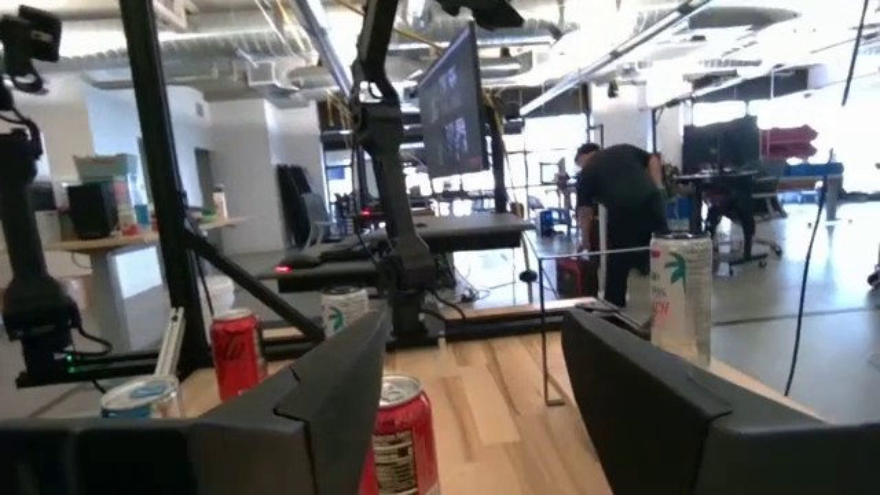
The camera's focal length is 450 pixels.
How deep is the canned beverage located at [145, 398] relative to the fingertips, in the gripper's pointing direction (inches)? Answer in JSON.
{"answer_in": 7.1}
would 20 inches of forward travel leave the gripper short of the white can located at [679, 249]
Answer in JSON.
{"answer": false}
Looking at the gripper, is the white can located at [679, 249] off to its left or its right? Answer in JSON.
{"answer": "right"}
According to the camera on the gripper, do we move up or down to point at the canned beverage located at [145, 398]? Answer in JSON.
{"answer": "down"}
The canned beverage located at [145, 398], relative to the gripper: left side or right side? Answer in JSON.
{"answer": "left"}
